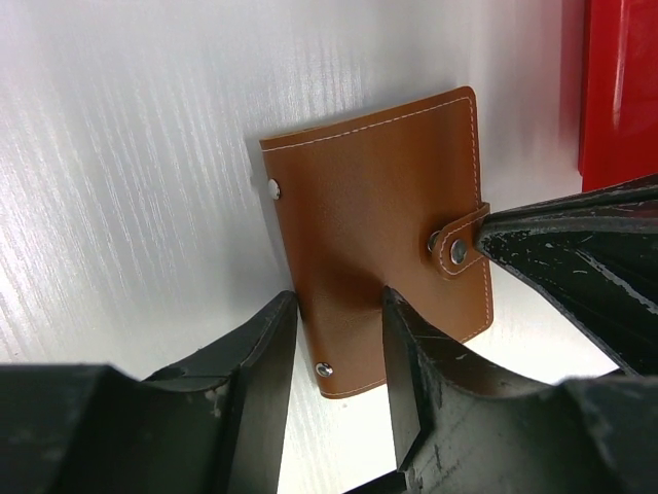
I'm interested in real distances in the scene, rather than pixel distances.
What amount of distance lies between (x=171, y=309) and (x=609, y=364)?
0.26m

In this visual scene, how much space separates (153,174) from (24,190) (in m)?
0.03

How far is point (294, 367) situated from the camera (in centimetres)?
16.1

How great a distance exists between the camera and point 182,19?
0.369 feet

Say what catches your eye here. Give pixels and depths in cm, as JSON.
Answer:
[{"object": "card holder", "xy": [380, 197], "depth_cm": 13.7}]

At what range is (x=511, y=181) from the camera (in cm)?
17.5

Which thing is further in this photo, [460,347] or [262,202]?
[262,202]

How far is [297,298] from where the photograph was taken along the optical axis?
0.477 ft

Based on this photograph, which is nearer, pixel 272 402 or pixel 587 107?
pixel 272 402

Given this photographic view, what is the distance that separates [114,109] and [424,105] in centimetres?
9.6

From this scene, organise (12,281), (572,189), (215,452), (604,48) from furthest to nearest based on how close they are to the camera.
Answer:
(572,189) → (604,48) → (12,281) → (215,452)

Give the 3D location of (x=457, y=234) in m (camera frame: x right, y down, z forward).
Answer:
(0.045, -0.005, 0.148)

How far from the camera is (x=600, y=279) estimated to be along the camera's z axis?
0.12 metres

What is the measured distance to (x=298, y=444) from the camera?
174 mm

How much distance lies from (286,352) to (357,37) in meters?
0.10

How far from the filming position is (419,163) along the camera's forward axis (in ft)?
0.46

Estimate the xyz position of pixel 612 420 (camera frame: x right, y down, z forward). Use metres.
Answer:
(0.022, 0.013, 0.031)

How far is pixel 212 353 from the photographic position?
0.285ft
